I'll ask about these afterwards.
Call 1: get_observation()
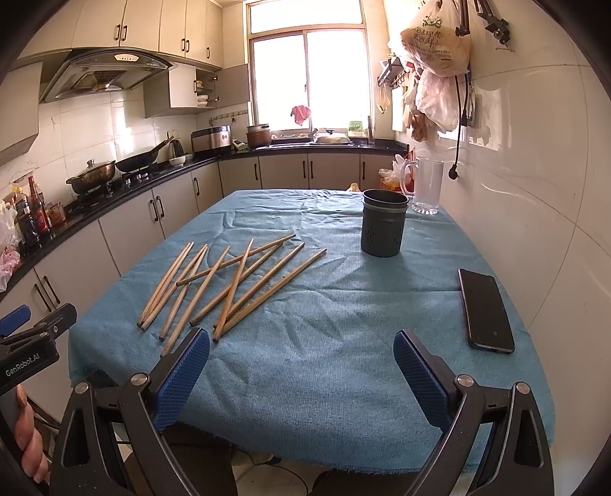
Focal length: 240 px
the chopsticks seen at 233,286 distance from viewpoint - 31.0 cm
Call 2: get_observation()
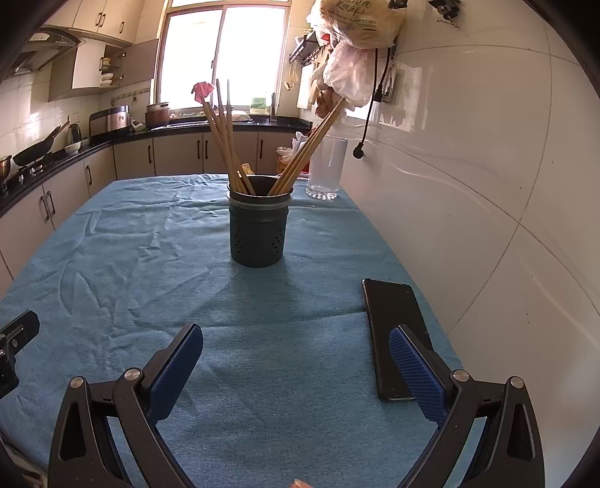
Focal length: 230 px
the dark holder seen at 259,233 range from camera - 26.8 cm
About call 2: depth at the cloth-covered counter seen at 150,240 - 31.1 cm
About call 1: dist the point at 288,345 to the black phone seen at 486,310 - 26.6 cm
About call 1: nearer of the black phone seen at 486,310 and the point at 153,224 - the black phone seen at 486,310
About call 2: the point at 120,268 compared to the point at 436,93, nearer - the point at 120,268
